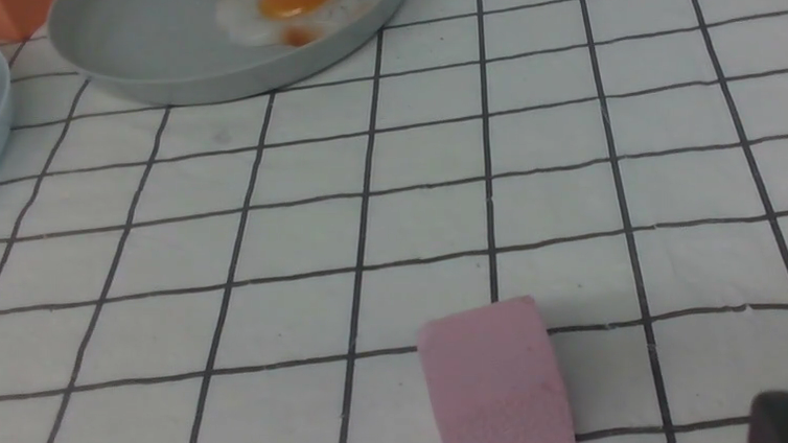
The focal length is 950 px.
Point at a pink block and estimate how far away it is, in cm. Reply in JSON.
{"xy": [488, 358], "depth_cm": 25.2}
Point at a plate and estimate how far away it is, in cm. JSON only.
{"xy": [135, 31], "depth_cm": 49.0}
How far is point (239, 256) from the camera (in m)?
0.36
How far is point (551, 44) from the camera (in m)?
0.43
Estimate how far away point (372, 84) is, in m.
0.42
